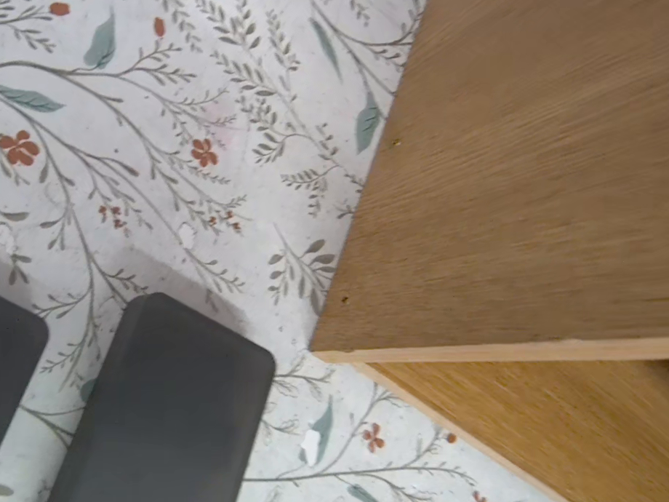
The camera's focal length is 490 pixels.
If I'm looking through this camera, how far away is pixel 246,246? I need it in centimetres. approximately 24 cm
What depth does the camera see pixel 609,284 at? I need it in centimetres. approximately 17 cm
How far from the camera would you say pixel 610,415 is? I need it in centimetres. approximately 36 cm
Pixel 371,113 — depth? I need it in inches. approximately 12 in
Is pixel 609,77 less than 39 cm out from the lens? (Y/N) Y
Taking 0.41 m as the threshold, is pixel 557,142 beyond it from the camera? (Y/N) N
